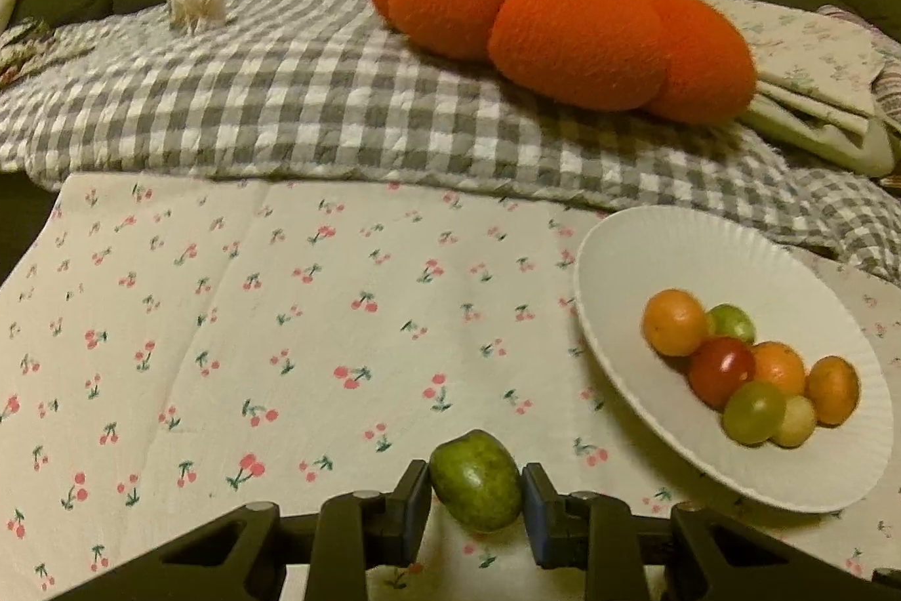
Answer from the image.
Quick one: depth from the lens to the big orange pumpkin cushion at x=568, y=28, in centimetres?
around 26 cm

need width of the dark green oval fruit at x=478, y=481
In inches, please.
around 1 in

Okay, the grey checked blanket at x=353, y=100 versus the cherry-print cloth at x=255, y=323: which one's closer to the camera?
the cherry-print cloth

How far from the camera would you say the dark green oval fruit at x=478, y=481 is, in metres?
around 0.14 m

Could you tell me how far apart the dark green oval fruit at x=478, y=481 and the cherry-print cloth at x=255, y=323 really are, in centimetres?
around 15 cm

